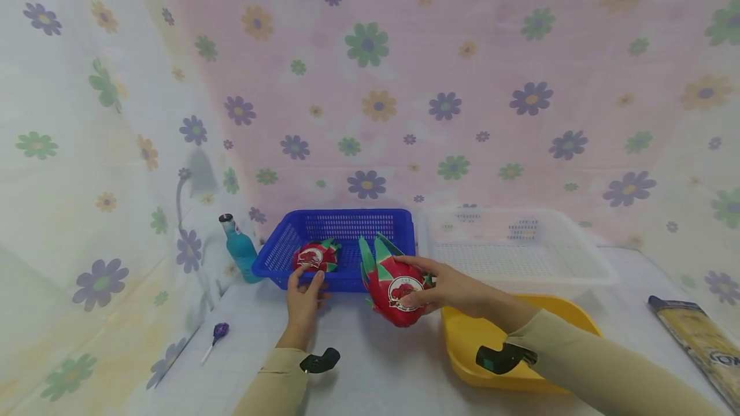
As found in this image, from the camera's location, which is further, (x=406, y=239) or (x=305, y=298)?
(x=406, y=239)

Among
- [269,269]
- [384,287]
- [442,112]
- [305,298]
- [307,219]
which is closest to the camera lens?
[384,287]

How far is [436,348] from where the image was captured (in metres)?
0.497

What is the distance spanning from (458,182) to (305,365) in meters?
0.523

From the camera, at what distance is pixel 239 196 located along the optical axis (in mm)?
693

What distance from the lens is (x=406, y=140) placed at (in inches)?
23.40

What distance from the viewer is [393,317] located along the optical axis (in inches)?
16.07

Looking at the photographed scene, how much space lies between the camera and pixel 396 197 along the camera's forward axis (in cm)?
71.1

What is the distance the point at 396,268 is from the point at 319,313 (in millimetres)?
252

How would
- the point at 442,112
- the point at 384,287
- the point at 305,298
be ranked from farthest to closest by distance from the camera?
the point at 442,112 > the point at 305,298 > the point at 384,287

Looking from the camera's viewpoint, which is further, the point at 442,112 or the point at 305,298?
the point at 442,112

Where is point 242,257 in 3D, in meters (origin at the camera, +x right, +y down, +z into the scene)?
(-0.285, 0.128, 0.634)

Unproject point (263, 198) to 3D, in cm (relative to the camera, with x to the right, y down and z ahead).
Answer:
(-27.4, -2.9, 74.4)

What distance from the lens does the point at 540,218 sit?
0.683 m

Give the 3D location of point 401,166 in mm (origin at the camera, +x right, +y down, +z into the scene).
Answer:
(90, -109, 647)

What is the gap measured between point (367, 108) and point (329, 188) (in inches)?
9.83

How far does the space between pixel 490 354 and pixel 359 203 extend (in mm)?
481

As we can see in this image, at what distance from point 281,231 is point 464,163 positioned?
1.593ft

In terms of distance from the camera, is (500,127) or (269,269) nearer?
(500,127)

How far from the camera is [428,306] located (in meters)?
0.444

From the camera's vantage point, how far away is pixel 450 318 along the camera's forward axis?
0.502m

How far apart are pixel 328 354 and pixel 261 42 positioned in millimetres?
617

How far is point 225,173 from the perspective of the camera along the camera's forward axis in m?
0.631
